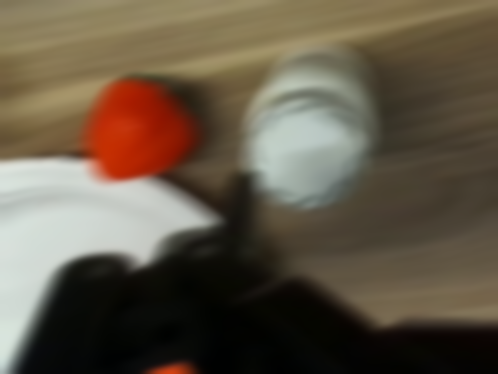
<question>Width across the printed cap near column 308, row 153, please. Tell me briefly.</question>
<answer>Around 3.9 centimeters across.</answer>
